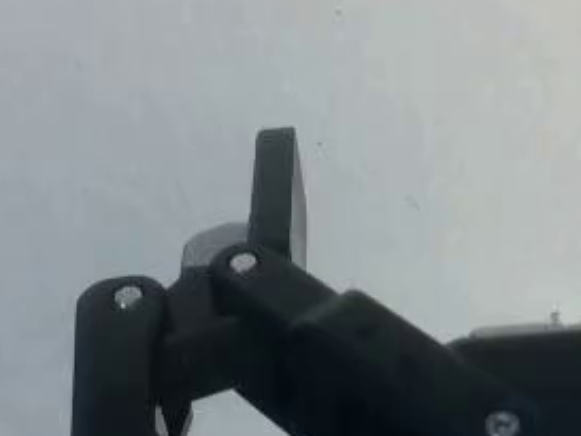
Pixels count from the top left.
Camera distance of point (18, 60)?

Maybe 613 millimetres.

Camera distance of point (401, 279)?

Maybe 679 millimetres.

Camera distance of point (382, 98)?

Maybe 613 millimetres.

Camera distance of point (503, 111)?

Maybe 613 millimetres.

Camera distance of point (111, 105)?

Maybe 624 millimetres.

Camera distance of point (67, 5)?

Maybe 594 millimetres.

